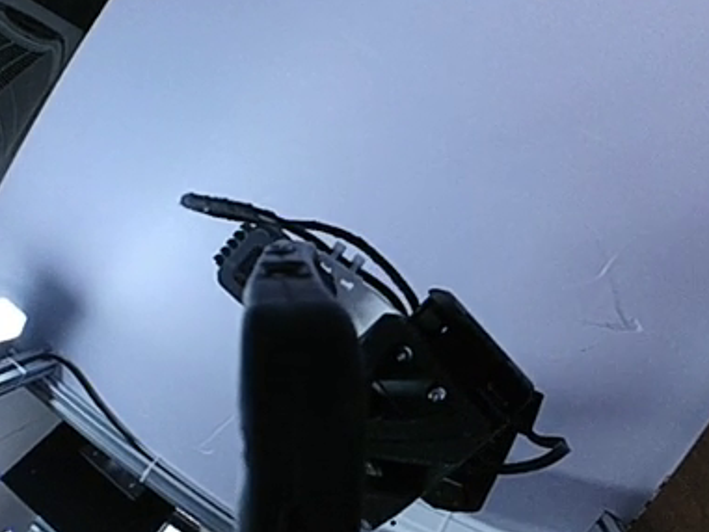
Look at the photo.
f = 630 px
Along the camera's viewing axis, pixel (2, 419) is 163.3 in out.
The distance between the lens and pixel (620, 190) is 28.3 in.
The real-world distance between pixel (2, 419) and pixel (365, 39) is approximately 179.4 in.
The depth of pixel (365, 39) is 28.7 in.
